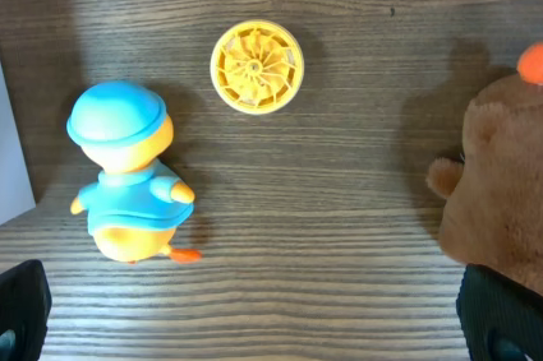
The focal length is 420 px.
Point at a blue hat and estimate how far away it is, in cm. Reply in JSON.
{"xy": [120, 111], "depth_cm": 21.6}
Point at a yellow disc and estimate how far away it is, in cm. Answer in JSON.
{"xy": [256, 66], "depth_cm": 22.8}
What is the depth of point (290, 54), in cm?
22.5
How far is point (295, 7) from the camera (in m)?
0.245
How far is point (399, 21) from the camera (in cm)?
24.1
